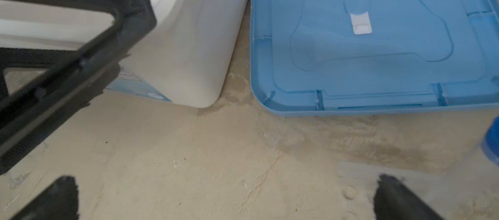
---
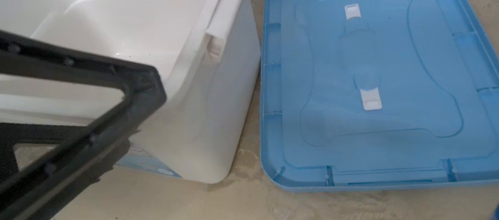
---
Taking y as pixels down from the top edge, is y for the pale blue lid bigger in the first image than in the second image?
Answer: no
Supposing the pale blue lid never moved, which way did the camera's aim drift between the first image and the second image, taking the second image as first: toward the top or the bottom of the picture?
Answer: the bottom
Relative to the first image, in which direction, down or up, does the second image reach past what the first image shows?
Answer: up
